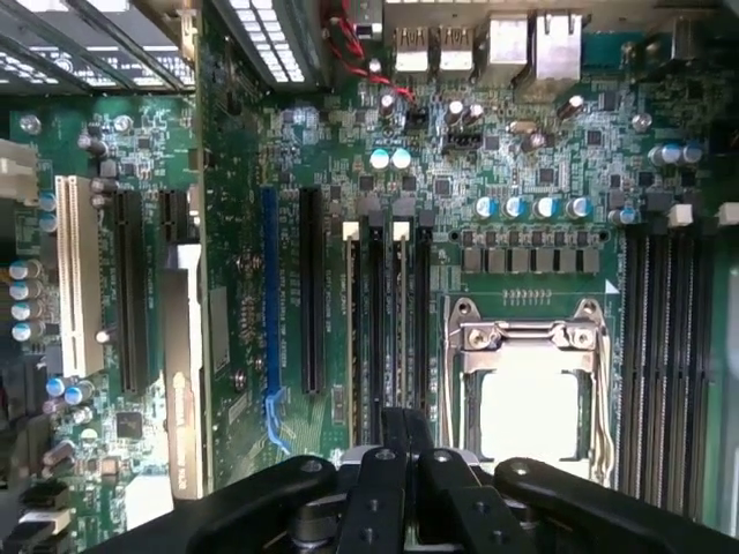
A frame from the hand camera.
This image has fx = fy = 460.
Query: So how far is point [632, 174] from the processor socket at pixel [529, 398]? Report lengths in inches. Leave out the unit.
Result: 4.3
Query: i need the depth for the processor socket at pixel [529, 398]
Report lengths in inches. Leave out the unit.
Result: 7.8
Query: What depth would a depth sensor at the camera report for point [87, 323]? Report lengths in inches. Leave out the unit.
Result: 7.6
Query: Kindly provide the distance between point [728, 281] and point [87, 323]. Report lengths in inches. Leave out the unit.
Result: 11.1
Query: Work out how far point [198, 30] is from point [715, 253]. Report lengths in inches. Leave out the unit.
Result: 8.8
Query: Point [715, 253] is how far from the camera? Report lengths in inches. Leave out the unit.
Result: 7.9
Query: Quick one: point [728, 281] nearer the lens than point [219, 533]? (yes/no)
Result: no
